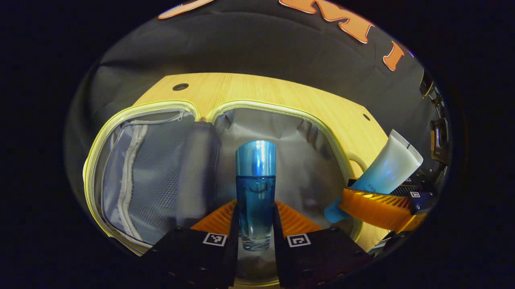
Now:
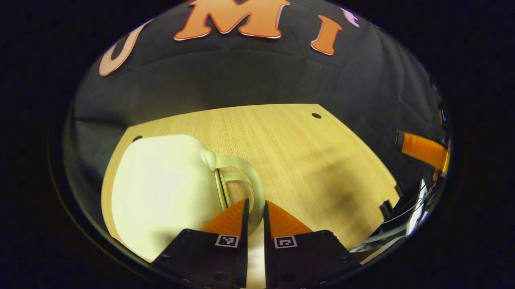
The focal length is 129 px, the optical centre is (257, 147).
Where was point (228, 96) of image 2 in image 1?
[301, 71]
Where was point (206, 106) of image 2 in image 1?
[274, 73]
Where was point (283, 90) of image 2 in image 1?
[346, 85]
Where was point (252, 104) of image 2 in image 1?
[315, 87]
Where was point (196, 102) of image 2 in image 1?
[266, 65]
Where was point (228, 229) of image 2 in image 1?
on the gripper
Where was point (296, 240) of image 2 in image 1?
on the gripper
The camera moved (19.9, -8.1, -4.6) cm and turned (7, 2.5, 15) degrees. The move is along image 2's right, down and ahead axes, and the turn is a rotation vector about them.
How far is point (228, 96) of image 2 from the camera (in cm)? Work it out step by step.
In image 1: (301, 71)
Lens distortion: too large to triangulate
Depth ≈ 52.0 cm
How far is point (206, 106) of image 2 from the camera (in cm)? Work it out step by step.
In image 1: (274, 73)
Lens distortion: too large to triangulate
Depth ≈ 53.1 cm
